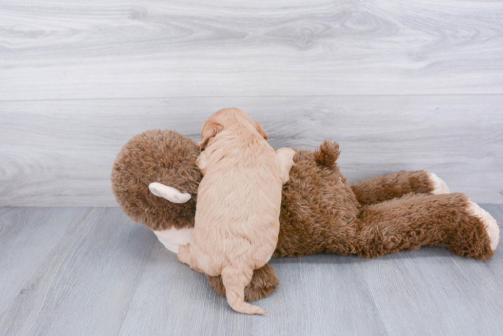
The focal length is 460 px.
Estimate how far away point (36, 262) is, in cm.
74.0
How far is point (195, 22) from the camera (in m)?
0.76
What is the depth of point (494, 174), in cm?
84.6
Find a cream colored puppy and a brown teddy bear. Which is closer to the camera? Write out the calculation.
Cream colored puppy: pixel (236, 202), depth: about 61.9 cm
Brown teddy bear: pixel (305, 206), depth: about 69.6 cm
Depths: 61.9 < 69.6
Answer: cream colored puppy
